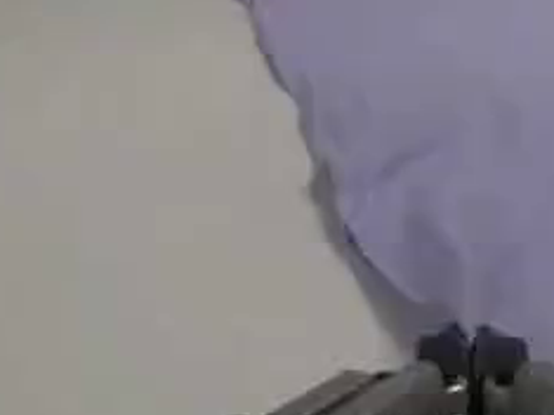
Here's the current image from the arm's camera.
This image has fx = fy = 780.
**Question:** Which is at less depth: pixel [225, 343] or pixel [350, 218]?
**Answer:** pixel [225, 343]

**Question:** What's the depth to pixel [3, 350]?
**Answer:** 259 millimeters

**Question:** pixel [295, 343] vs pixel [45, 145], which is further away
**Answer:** pixel [45, 145]

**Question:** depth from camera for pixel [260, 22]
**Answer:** 438 millimeters

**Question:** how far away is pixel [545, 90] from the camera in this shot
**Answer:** 373 millimeters

